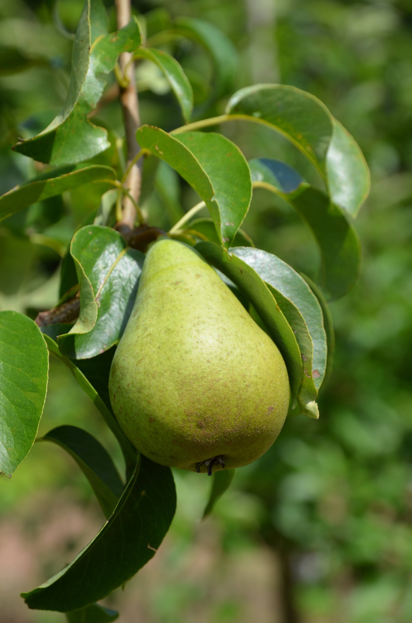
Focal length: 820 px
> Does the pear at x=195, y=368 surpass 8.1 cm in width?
no
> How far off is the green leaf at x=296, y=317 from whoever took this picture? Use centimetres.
approx. 31.2 cm
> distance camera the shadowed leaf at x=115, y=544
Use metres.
approx. 0.322 m
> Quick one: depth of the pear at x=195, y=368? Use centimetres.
approx. 29.3 cm
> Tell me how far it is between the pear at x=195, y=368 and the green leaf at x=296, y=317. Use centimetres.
approx. 4.6 cm
